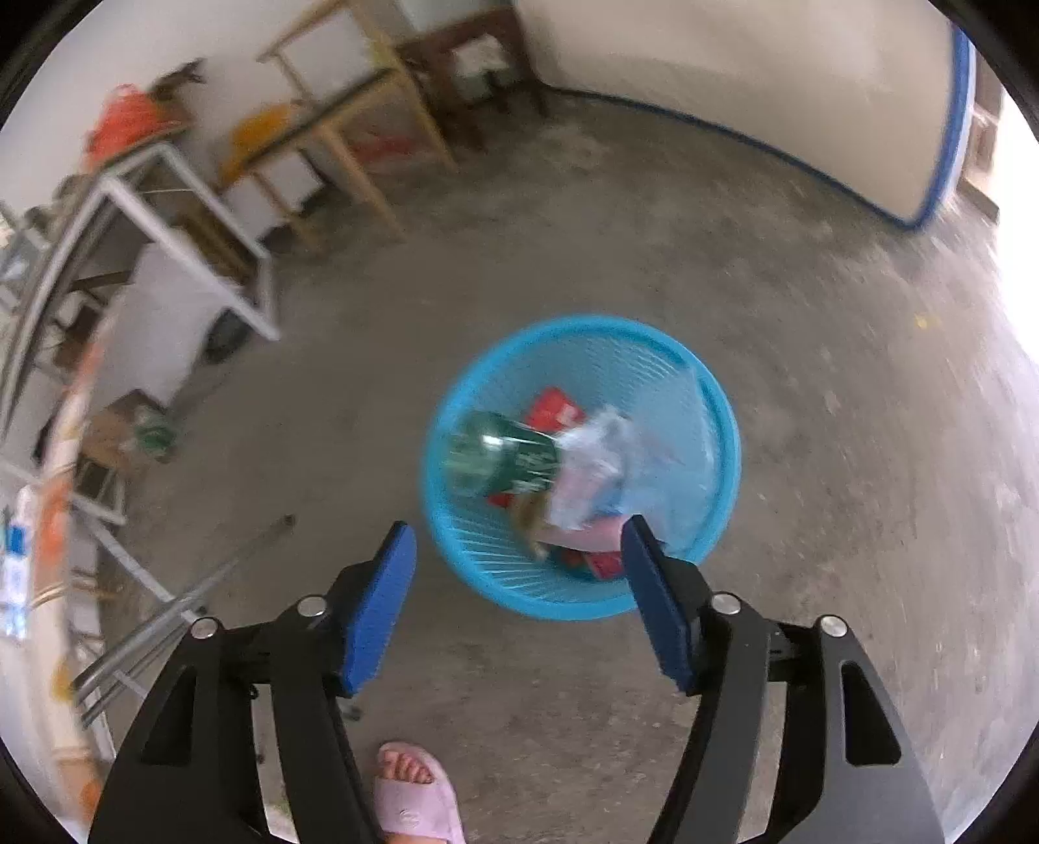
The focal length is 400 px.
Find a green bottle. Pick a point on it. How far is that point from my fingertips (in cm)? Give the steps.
Where the fingertips would meet: pixel (517, 540), depth ≈ 12.9 cm
Green bottle: pixel (492, 452), depth ≈ 29.6 cm
Ahead = object depth − fingertip depth = 29.6 − 12.9 = 16.7 cm
Right of the fingertips ≈ -1.7 cm
Down from the fingertips ≈ -2.0 cm
Distance = √(ahead² + right² + down²) = √(16.7² + (-1.7)² + (-2.0)²) = 16.9 cm
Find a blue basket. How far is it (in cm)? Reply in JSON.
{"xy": [597, 358], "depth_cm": 36.0}
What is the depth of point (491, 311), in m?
0.684
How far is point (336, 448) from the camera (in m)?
0.677
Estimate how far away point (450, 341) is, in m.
0.686
